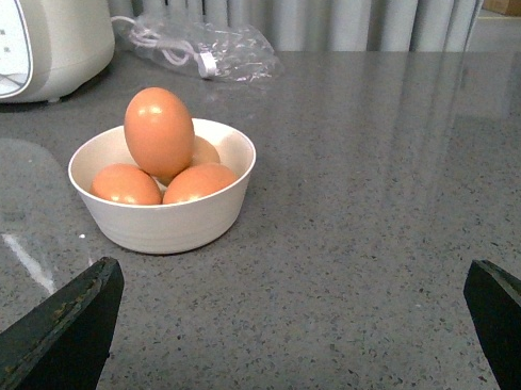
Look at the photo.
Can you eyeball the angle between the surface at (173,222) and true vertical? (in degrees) approx. 16°
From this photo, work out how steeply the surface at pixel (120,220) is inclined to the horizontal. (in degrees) approx. 74°
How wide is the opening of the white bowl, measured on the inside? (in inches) approx. 4.3in
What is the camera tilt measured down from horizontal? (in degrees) approx. 34°
